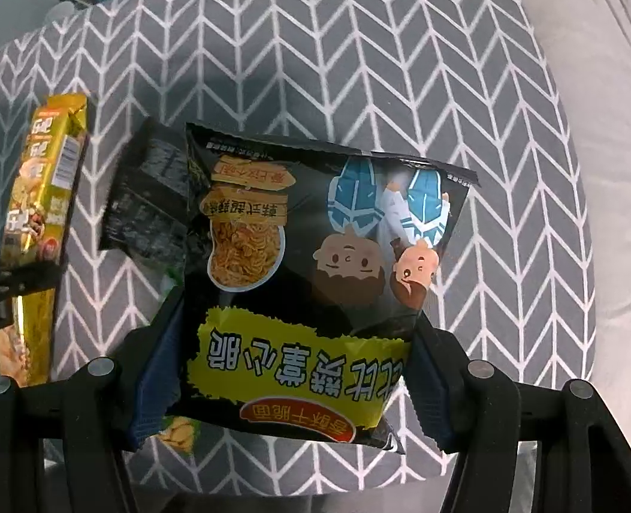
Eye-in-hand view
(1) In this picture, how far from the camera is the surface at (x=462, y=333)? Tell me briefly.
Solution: Around 21.0 centimeters.
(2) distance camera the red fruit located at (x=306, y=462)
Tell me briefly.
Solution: I don't see the red fruit anywhere in the frame.
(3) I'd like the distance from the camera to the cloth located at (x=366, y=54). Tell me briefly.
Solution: It's roughly 21.5 centimeters from the lens.
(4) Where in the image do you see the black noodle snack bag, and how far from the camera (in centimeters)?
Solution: (x=306, y=247), 9.1 centimeters
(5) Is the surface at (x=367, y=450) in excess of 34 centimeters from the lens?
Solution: Nope
